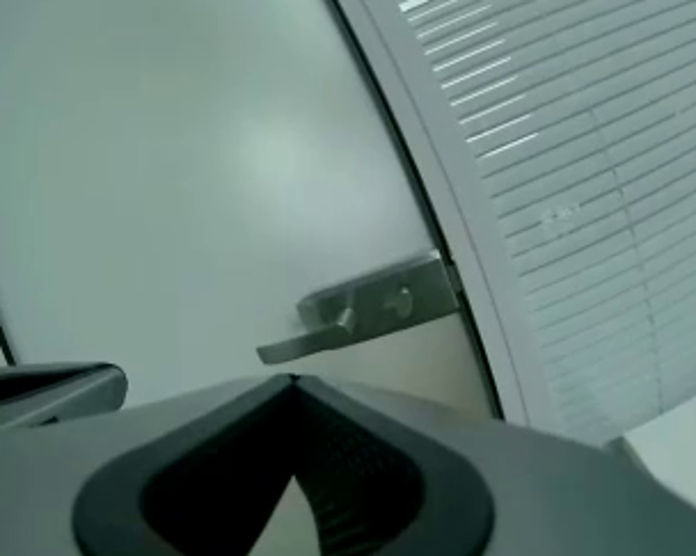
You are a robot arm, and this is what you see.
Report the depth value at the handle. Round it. 0.38 meters.
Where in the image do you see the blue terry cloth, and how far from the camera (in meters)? Blue terry cloth not visible.
